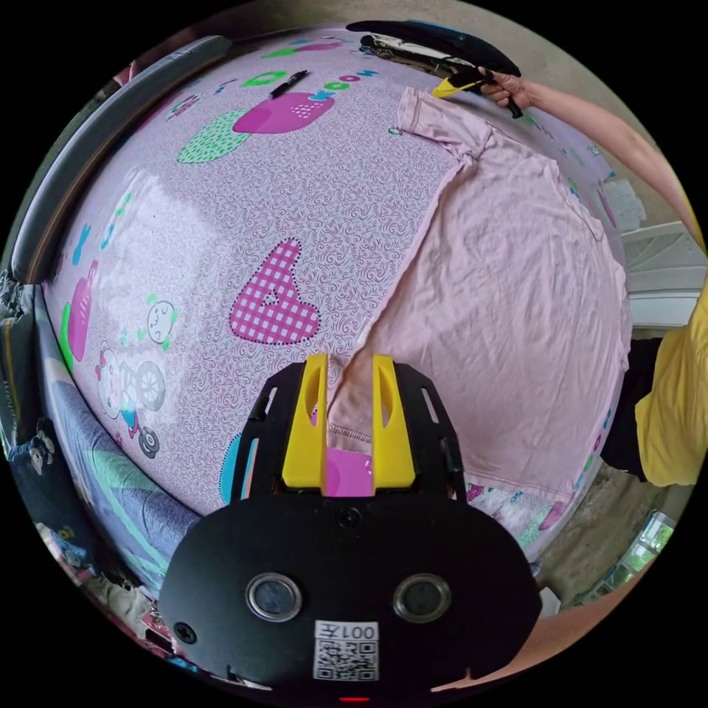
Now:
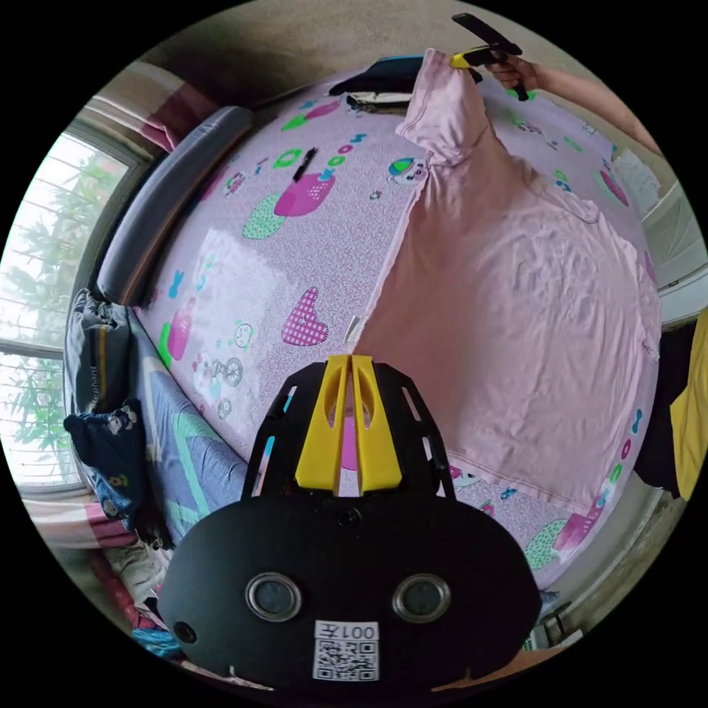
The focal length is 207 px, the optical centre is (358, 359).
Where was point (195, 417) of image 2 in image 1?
[113, 455]
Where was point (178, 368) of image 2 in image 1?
[80, 372]
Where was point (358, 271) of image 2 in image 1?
[374, 222]
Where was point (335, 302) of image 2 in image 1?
[335, 269]
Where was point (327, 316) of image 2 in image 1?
[318, 293]
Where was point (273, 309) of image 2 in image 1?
[214, 274]
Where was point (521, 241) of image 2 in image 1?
[555, 241]
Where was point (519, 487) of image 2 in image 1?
[527, 490]
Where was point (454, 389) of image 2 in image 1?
[494, 405]
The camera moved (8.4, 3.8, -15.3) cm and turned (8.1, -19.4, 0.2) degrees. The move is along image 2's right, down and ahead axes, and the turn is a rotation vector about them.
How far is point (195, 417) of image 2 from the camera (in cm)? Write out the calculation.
In image 1: (113, 455)
Lens distortion: too large to triangulate
Depth by eye ≈ 39.4 cm
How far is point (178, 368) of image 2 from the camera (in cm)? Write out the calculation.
In image 1: (80, 372)
Lens distortion: too large to triangulate
Depth by eye ≈ 46.4 cm
